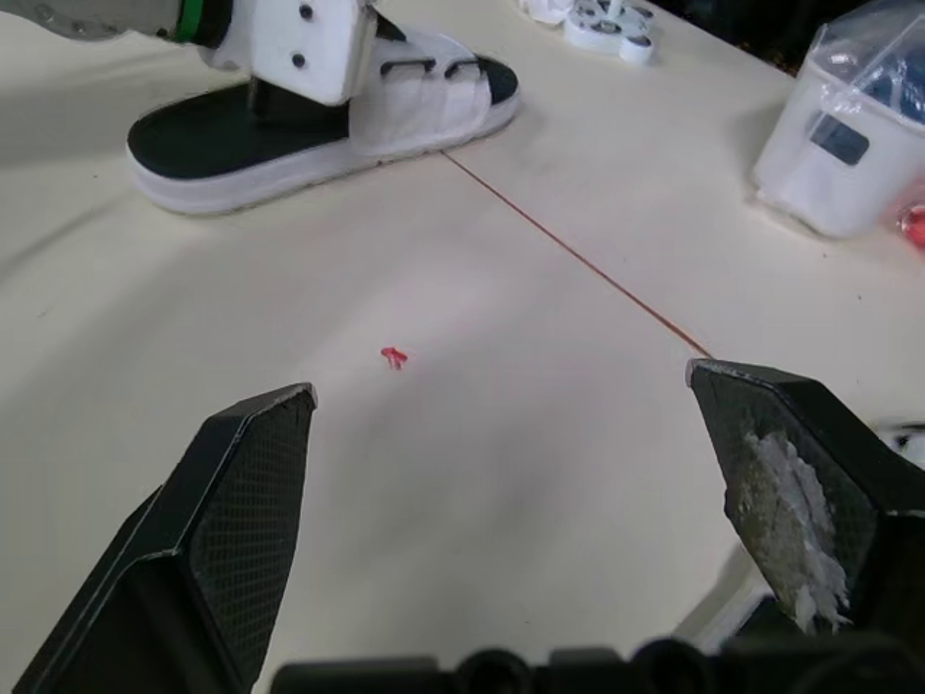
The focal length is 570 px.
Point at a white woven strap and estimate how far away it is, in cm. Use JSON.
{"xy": [419, 107], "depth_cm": 32.5}
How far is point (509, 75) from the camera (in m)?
0.385
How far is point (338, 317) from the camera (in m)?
0.265
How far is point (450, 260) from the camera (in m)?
0.299
